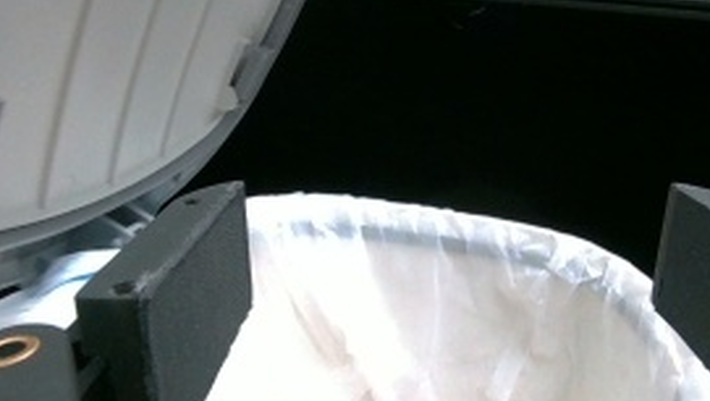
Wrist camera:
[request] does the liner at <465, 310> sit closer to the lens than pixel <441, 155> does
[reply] Yes
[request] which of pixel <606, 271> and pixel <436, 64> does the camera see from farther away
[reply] Pixel <436, 64>
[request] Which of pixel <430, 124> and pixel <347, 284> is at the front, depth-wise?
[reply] Pixel <347, 284>
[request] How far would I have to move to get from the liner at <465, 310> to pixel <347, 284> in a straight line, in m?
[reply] 0.057 metres
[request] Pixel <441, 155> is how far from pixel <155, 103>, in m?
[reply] 0.968 metres
